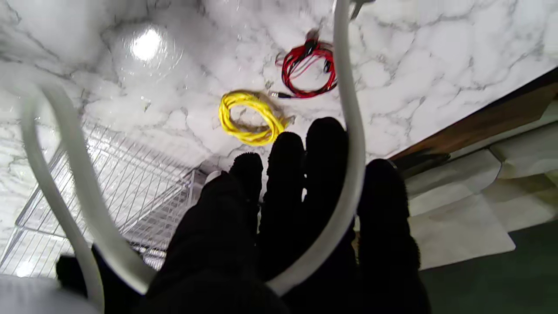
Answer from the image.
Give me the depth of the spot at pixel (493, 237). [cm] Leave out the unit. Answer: 52.0
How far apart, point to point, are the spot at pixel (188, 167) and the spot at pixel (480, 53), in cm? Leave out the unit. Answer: 46.0
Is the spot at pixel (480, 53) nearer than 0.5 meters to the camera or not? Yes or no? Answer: Yes.
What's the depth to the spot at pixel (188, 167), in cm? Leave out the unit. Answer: 41.8
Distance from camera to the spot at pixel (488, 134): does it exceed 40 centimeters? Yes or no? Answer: Yes.
